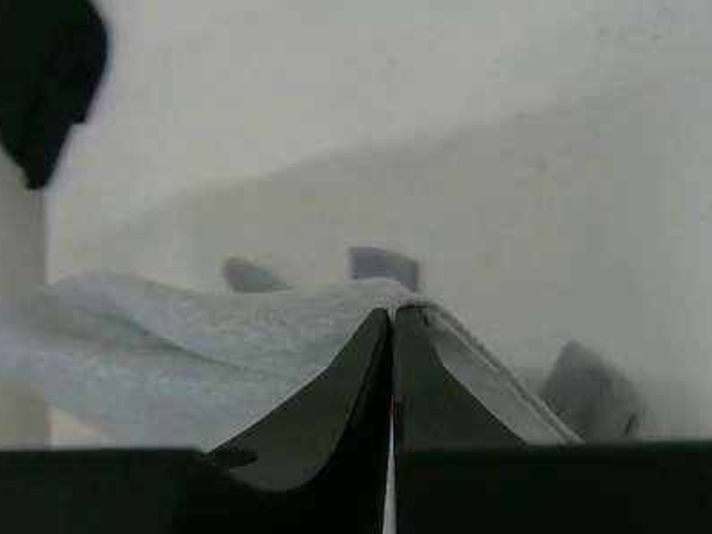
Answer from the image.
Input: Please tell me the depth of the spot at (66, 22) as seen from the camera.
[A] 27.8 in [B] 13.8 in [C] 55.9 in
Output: A
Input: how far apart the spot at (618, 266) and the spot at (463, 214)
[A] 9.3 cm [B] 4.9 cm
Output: A
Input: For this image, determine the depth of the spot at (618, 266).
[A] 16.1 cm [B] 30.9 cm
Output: B
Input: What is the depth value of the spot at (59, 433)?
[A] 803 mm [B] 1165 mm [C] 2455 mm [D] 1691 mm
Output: A
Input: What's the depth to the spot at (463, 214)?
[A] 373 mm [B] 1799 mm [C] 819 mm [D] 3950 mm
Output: A
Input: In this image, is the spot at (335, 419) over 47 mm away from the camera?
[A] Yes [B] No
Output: A
